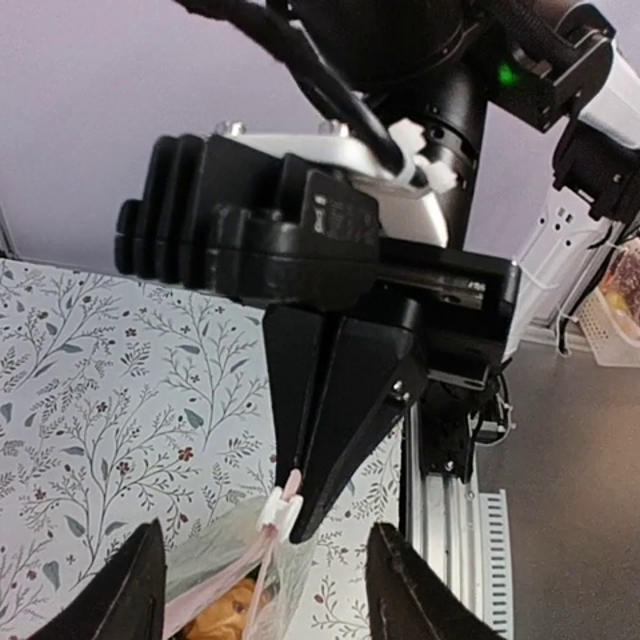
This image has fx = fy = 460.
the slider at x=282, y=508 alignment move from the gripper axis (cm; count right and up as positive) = [0.5, -2.0]
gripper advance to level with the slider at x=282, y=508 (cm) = 2.8
